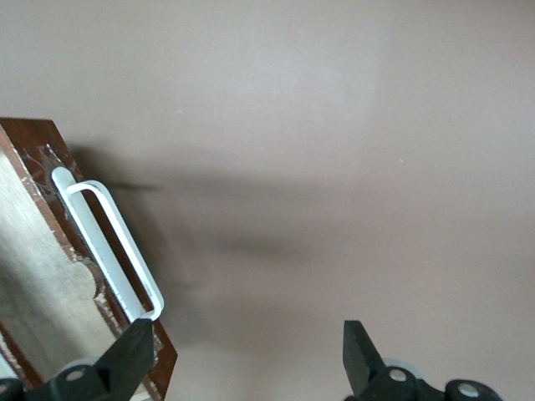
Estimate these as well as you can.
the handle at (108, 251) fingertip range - 25 cm
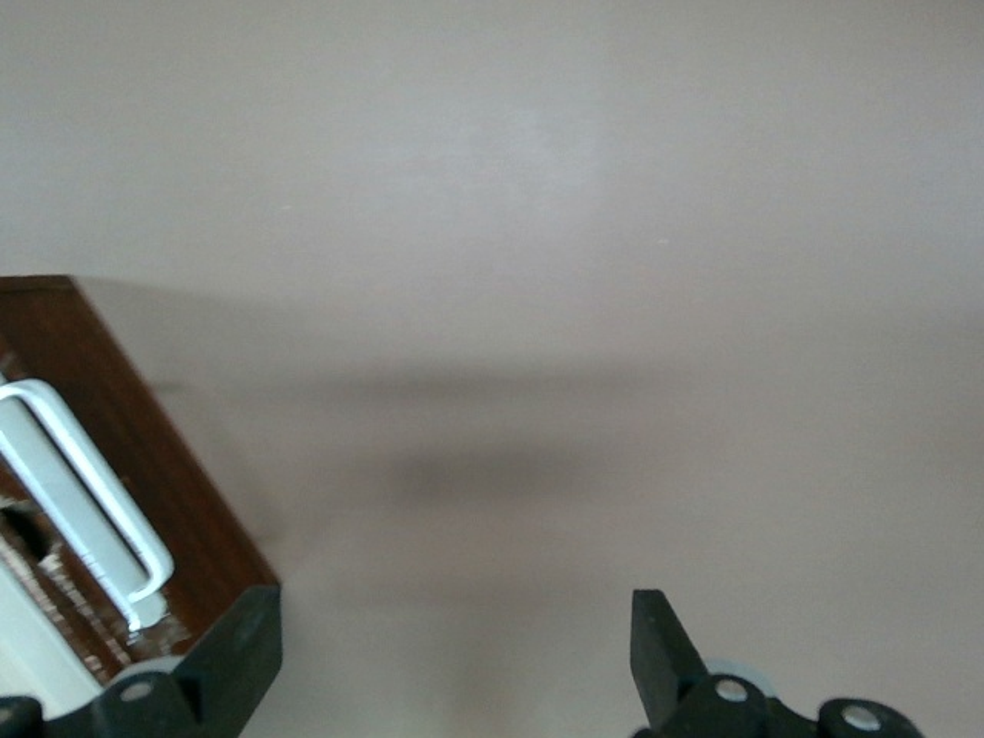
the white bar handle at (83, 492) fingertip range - 37 cm
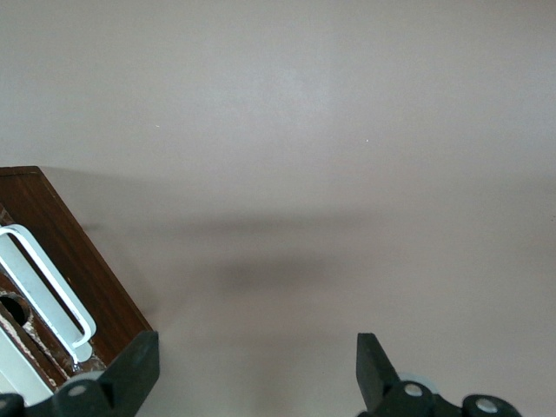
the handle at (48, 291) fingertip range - 38 cm
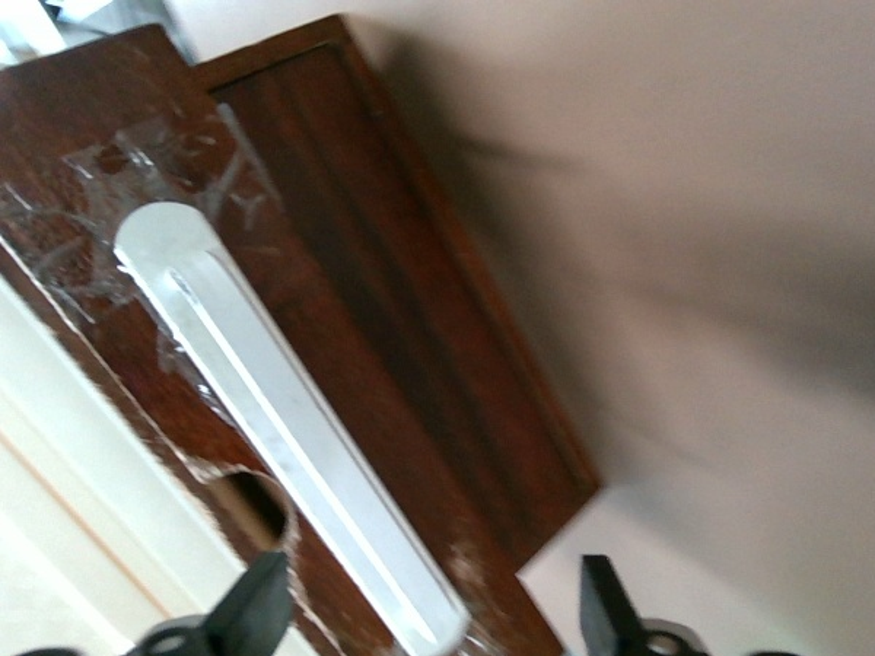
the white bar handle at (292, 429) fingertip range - 8 cm
